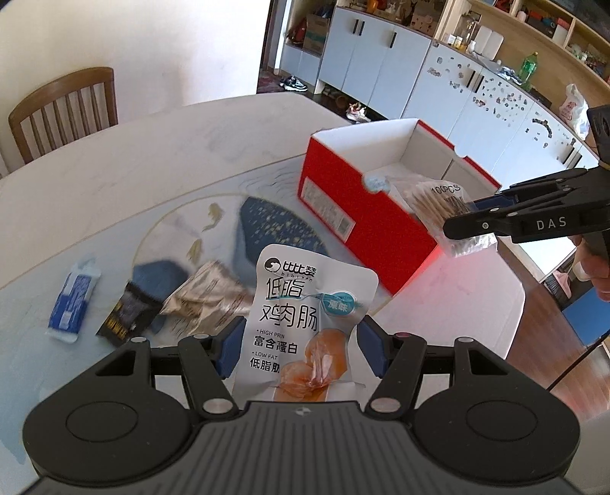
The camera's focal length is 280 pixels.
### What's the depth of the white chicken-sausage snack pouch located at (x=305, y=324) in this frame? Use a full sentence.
The white chicken-sausage snack pouch located at (x=305, y=324) has a depth from the camera of 132 mm.

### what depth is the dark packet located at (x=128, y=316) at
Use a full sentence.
Relative to the camera, the dark packet located at (x=128, y=316) sits at a depth of 241 mm.

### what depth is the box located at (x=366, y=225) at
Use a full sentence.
The scene depth at the box located at (x=366, y=225) is 334 mm.

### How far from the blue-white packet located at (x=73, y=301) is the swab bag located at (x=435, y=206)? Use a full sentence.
Between the swab bag located at (x=435, y=206) and the blue-white packet located at (x=73, y=301), the distance is 391 mm.

